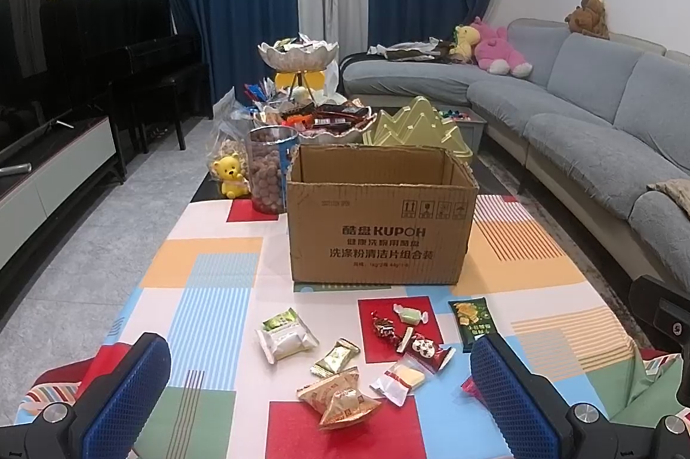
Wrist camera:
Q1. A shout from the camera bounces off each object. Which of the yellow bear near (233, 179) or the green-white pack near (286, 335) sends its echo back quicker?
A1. The green-white pack

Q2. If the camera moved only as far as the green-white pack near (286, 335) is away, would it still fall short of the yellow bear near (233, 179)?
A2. Yes

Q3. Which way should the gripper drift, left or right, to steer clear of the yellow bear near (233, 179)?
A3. Right

